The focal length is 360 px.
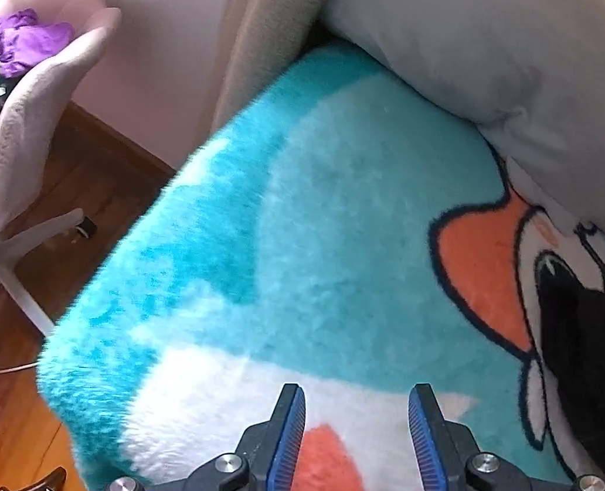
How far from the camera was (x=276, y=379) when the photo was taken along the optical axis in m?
0.145

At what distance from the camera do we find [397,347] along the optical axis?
0.170m

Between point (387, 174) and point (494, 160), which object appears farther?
point (494, 160)

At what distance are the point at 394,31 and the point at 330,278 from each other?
19.5 cm

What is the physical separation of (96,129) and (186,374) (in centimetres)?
107.9

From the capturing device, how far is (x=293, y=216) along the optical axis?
0.591 feet

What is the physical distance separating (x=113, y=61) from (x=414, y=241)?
2.944 feet

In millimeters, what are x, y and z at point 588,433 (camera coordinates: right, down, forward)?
(197, 127, 166)

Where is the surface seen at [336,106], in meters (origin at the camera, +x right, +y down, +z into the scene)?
(0.020, -0.094, 0.228)

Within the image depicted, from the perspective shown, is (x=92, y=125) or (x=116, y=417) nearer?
(x=116, y=417)

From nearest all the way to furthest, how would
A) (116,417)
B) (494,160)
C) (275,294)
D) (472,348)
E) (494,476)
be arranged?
(494,476)
(116,417)
(275,294)
(472,348)
(494,160)

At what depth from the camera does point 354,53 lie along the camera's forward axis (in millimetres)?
276

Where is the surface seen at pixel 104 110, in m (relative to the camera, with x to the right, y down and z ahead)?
(-0.587, -0.409, 0.887)

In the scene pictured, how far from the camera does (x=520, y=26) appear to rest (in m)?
0.181

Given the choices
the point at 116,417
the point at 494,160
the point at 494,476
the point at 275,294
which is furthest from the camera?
the point at 494,160

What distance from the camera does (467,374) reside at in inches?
6.95

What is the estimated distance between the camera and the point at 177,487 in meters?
0.067

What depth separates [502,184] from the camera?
27.2 centimetres

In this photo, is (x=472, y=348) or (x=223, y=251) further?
(x=472, y=348)

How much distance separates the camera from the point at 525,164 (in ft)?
0.878

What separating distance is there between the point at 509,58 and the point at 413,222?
0.147 m

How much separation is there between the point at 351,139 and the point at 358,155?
0.50 inches

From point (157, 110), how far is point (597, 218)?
930mm
